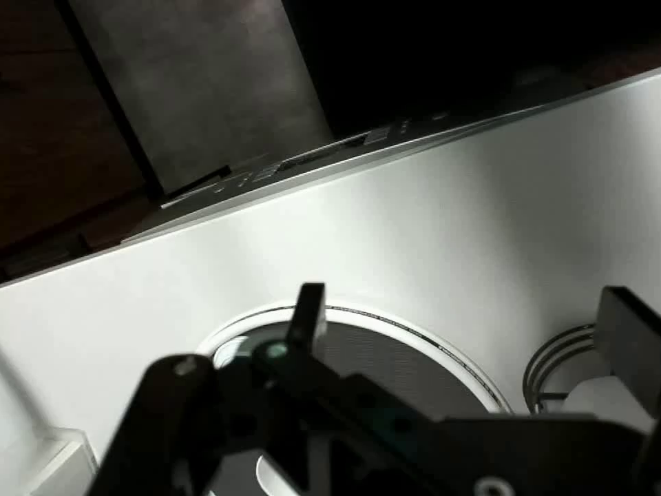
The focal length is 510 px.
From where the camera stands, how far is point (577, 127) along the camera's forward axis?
42.2 cm

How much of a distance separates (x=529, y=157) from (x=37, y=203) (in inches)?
45.88

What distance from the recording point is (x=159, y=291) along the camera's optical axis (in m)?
0.647

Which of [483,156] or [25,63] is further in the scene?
[25,63]

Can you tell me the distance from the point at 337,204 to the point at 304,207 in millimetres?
38

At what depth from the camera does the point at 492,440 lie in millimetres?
88

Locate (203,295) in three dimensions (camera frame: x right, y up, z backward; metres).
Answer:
(-0.154, -0.059, -0.629)

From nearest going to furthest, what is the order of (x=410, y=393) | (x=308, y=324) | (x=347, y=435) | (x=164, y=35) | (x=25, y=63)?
(x=347, y=435) < (x=308, y=324) < (x=410, y=393) < (x=25, y=63) < (x=164, y=35)

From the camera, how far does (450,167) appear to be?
47.0 cm

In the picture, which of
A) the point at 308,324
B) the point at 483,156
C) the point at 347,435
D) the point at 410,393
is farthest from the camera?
the point at 410,393

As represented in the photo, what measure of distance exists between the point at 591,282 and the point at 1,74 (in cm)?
135.0

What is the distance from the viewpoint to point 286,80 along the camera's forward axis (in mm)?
1399

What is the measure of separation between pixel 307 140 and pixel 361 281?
96.5 centimetres

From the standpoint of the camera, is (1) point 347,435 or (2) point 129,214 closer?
(1) point 347,435

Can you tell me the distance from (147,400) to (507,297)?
45.7 cm

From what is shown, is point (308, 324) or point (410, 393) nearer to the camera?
point (308, 324)

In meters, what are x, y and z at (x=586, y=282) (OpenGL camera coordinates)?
(0.246, -0.033, -0.469)

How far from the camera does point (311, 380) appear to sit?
0.338 feet

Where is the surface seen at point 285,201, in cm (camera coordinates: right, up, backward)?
(-4.8, 5.0, -54.4)

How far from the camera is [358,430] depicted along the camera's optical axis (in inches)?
3.27

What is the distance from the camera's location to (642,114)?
1.319 feet

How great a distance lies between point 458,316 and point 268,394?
0.446 meters

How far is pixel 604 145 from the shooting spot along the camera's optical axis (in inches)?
16.54
